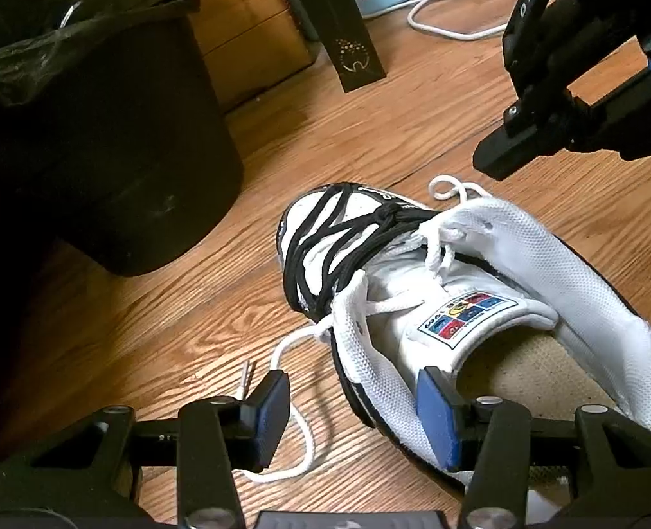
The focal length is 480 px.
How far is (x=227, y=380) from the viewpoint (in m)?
0.314

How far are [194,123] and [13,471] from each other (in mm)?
366

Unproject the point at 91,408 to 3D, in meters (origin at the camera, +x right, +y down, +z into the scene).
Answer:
(-0.194, 0.118, 0.350)

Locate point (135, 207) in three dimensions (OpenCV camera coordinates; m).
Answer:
(-0.159, -0.048, 0.379)

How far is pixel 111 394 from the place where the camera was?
35.0cm

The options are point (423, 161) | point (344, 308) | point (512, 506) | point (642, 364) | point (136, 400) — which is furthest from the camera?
point (423, 161)

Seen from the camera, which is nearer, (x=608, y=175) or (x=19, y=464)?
(x=19, y=464)

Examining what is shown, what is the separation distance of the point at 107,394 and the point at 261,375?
14.8 centimetres

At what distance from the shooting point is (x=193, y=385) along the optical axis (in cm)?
32.4

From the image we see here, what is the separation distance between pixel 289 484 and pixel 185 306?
18.8 centimetres

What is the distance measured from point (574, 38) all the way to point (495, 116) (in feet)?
0.864

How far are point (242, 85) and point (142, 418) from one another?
44.2 cm

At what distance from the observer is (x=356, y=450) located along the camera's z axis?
246 millimetres

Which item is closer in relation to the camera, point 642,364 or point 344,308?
point 642,364

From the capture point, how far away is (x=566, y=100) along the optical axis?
6.50 inches

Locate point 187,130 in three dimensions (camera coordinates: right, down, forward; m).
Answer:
(-0.118, -0.113, 0.385)

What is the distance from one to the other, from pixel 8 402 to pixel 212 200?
0.992 feet

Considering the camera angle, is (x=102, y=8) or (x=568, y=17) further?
(x=102, y=8)

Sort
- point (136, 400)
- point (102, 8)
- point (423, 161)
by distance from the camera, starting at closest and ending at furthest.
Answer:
point (102, 8), point (136, 400), point (423, 161)

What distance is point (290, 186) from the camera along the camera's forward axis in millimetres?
435

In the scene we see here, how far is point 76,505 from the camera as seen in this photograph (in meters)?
0.059

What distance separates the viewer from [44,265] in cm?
55.8

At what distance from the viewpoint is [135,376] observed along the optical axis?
1.156ft
